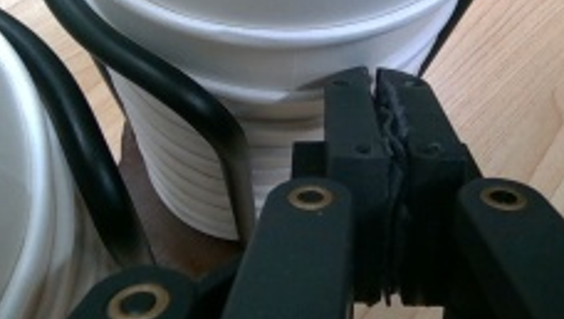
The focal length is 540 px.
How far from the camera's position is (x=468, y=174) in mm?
82

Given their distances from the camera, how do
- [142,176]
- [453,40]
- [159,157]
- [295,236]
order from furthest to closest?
1. [453,40]
2. [142,176]
3. [159,157]
4. [295,236]

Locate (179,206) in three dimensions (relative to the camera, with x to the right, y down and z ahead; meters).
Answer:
(-0.035, 0.016, 0.194)

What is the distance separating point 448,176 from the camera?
3.17 inches

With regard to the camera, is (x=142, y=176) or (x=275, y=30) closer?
(x=275, y=30)

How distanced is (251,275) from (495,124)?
216mm

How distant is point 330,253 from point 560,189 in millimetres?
211

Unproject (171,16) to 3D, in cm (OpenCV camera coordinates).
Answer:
(-1.6, -2.2, 8.0)

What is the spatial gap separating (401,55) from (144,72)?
0.046 meters

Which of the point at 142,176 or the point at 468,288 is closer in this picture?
the point at 468,288

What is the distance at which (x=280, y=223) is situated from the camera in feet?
0.230

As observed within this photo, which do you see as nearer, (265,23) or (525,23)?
(265,23)

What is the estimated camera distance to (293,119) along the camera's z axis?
0.104m

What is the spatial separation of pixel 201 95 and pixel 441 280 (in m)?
0.049

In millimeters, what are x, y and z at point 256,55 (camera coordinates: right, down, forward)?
(-4, -16, 84)

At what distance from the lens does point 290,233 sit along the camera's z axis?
6.8cm

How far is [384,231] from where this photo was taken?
0.084 metres

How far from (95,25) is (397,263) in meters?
0.062

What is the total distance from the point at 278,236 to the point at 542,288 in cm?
3.1

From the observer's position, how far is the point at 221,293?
0.235ft

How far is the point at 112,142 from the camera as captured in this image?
24.1 cm

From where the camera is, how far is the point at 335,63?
0.293 ft

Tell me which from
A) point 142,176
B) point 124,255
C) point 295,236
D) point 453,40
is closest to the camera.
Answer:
point 295,236
